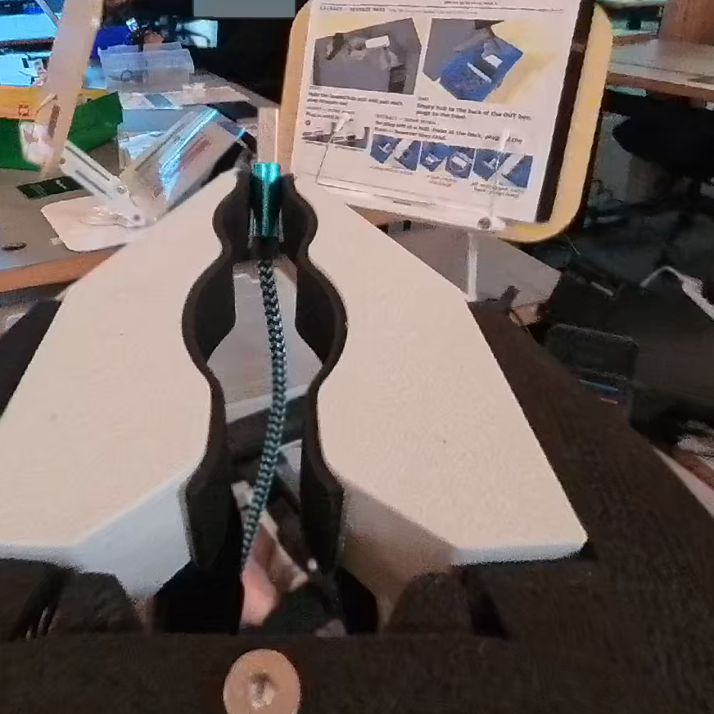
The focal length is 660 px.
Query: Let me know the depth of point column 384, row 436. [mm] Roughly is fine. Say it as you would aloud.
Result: Eighty millimetres.
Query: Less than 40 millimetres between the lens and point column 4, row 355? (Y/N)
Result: N.
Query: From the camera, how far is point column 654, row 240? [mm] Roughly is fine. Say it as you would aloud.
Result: Two thousand seven hundred ninety-eight millimetres.
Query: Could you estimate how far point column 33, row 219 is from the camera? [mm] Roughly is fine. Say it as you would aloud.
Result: Nine hundred thirty-two millimetres.
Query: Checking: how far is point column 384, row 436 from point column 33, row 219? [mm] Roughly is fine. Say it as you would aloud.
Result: One thousand fifteen millimetres.
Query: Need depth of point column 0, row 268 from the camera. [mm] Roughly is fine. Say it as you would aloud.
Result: Seven hundred eighty-six millimetres.
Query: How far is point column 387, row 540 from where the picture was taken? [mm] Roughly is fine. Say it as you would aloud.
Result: Seventy-four millimetres.
